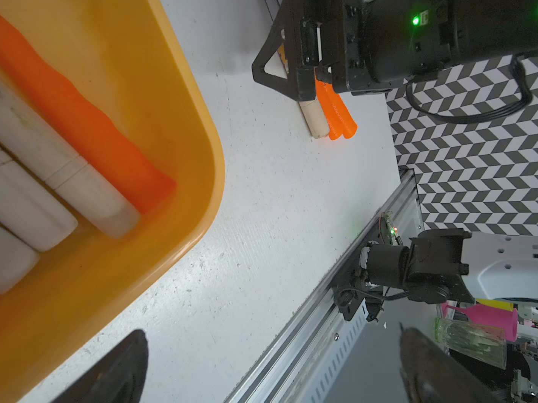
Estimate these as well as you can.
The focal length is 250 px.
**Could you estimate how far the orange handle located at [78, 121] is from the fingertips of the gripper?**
14.0 centimetres

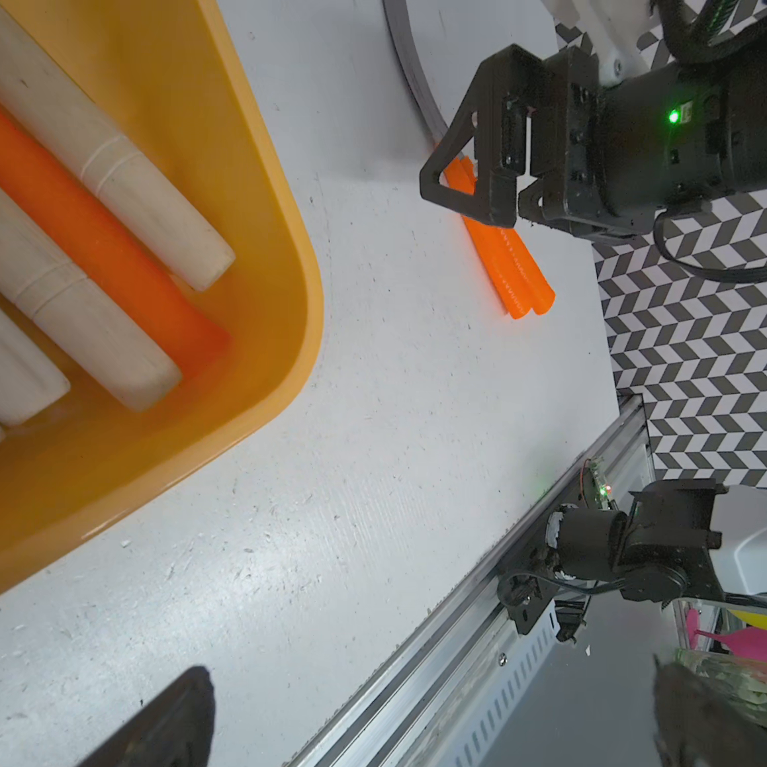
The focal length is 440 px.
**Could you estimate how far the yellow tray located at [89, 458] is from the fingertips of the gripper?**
13.5 centimetres

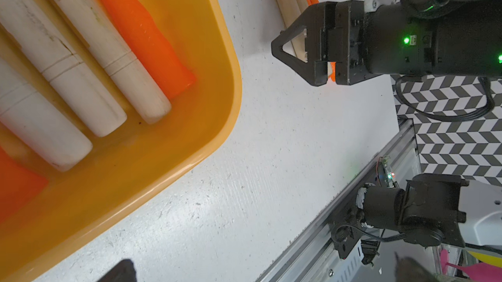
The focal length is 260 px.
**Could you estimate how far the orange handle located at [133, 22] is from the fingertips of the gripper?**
16.5 centimetres

